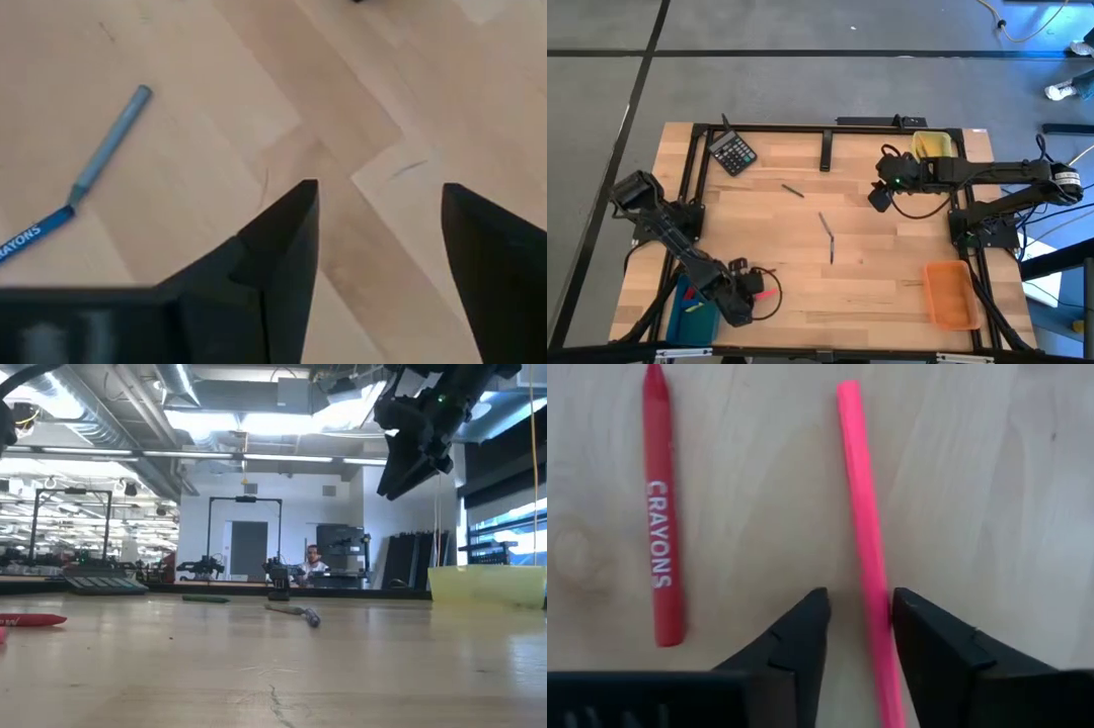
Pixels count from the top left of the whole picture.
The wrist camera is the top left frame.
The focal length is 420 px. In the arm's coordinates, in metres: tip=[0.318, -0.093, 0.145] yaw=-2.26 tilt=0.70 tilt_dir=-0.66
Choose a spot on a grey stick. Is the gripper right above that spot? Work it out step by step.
Grey stick: pixel (112, 144)
Spot straight below the gripper: (359, 245)
Offset right in the picture ~ -0.158 m
Offset up in the picture ~ 0.061 m
Picture right, in the arm's axes = (cos(yaw), sin(yaw)) = (cos(-2.26), sin(-2.26)) = (-0.636, -0.772)
Picture up, in the arm's axes = (-sin(yaw), cos(yaw)) = (0.772, -0.636)
Move = offset right * picture right + offset up * picture up = -0.158 * (-0.636, -0.772) + 0.061 * (0.772, -0.636) = (0.148, 0.083) m
New position = tip + move = (0.318, -0.093) + (0.148, 0.083) = (0.466, -0.010) m
Length of the move = sqrt(0.148**2 + 0.083**2) = 0.170 m
Lined up (within 0.02 m)? 0.170 >= 0.02, so no
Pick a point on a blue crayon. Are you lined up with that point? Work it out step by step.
Blue crayon: pixel (8, 246)
Spot straight below the gripper: (359, 245)
Offset right in the picture ~ -0.211 m
Offset up in the picture ~ -0.002 m
Picture right, in the arm's axes = (cos(yaw), sin(yaw)) = (cos(-2.26), sin(-2.26)) = (-0.636, -0.772)
Picture up, in the arm's axes = (-sin(yaw), cos(yaw)) = (0.772, -0.636)
Move = offset right * picture right + offset up * picture up = -0.211 * (-0.636, -0.772) + (-0.002) * (0.772, -0.636) = (0.133, 0.164) m
New position = tip + move = (0.318, -0.093) + (0.133, 0.164) = (0.451, 0.071) m
Length of the move = sqrt(0.133**2 + 0.164**2) = 0.211 m
Lined up (within 0.02 m)? 0.211 >= 0.02, so no
